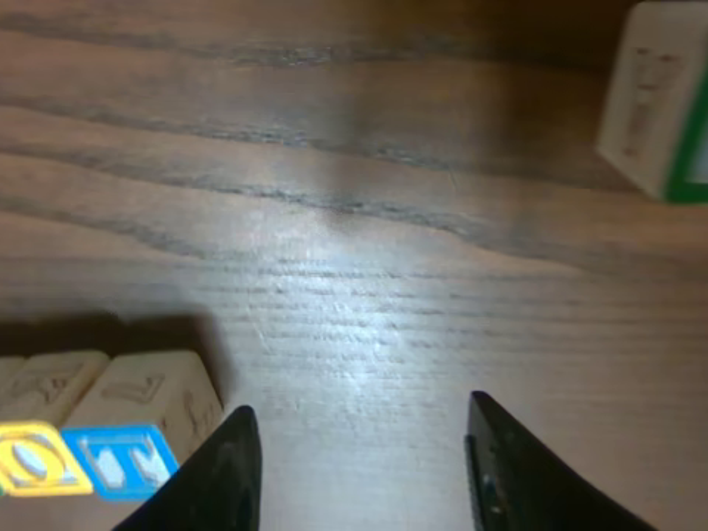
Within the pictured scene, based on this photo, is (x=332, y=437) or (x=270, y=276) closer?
(x=270, y=276)

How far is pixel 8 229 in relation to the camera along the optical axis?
132mm

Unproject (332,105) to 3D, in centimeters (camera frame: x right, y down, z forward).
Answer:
(-0.5, -3.6, 10.8)

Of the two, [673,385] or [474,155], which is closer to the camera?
[474,155]

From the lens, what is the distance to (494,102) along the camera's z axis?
4.11 inches

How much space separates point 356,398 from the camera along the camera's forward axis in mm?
153

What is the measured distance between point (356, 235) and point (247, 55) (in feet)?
0.16

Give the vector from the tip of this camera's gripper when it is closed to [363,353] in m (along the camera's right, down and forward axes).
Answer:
(0.004, -0.008, 0.048)

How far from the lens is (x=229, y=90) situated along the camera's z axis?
0.11 metres

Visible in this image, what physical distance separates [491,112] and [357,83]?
3.0 cm

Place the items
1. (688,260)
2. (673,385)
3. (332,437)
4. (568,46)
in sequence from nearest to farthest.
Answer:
1. (568,46)
2. (688,260)
3. (673,385)
4. (332,437)

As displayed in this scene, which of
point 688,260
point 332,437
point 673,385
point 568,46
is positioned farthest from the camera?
point 332,437

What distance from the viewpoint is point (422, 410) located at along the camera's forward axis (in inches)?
6.03

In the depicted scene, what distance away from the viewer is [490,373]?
0.14 m

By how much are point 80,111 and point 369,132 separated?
7.0 centimetres

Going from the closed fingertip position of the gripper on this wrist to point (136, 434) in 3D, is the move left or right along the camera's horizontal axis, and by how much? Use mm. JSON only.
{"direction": "left", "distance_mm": 55}

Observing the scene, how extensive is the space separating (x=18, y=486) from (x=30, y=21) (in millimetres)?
126

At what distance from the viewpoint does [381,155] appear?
4.44 inches

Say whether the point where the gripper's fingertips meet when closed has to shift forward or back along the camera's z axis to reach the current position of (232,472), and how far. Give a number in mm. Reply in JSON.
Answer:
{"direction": "back", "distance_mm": 20}

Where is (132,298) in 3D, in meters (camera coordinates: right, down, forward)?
(-0.066, 0.010, 0.141)

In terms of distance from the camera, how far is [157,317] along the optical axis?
0.470 feet

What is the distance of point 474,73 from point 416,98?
0.043 feet

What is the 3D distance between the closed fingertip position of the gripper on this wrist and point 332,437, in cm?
7.2

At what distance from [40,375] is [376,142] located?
4.78 inches

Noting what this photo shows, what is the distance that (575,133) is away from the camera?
106 mm

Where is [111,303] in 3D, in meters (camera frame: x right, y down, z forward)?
(-0.073, 0.011, 0.142)
